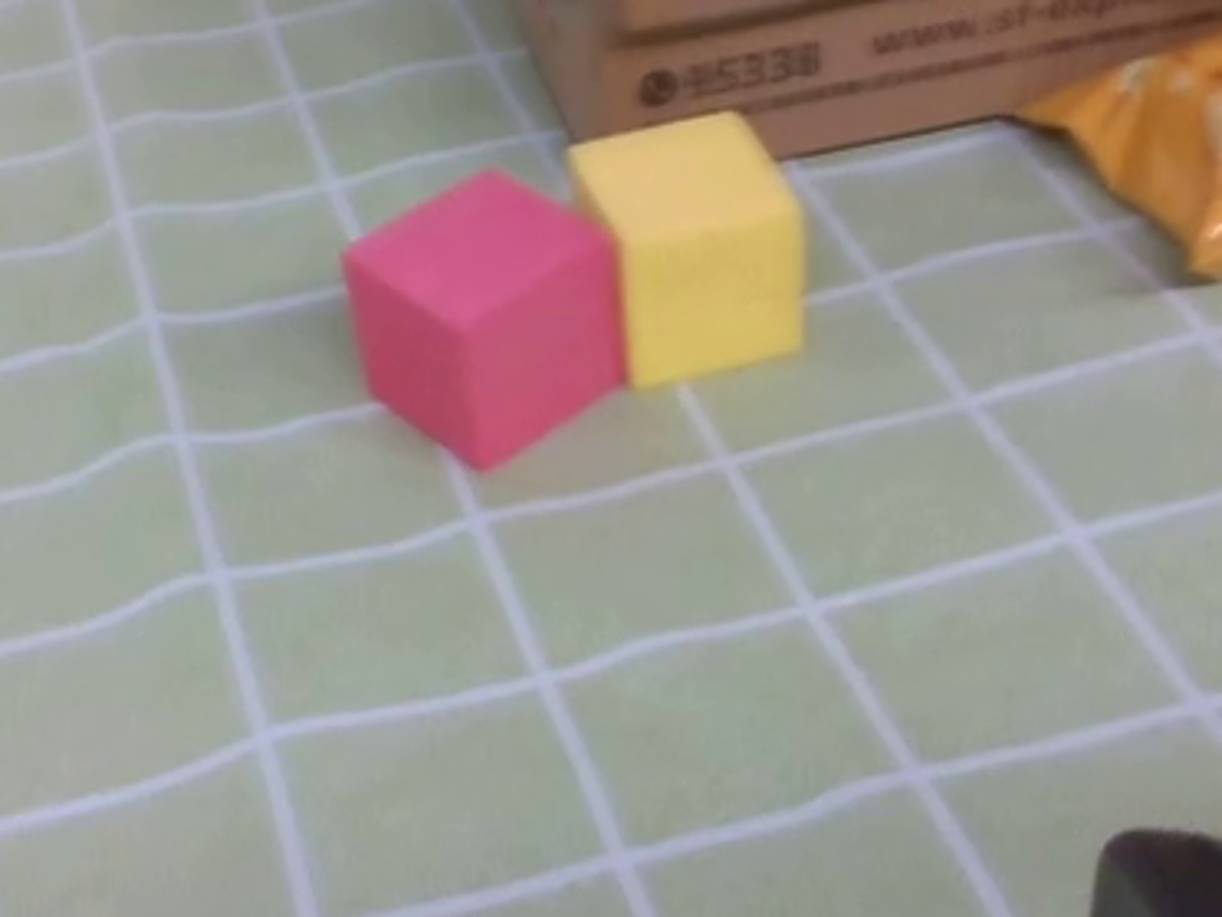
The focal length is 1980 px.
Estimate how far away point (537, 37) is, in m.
0.49
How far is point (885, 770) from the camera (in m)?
0.32
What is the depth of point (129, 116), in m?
0.50
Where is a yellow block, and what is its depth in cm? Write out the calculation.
Pixel: (694, 202)
Endpoints: (671, 125), (729, 365)
Size in pixels = √((729 − 671)² + (365 − 125)²) = 247 px
Actual size ≈ 4.9 cm
Depth = focal length × actual size ÷ size in pixels = 1980 × 4.9 ÷ 247 = 39.3 cm
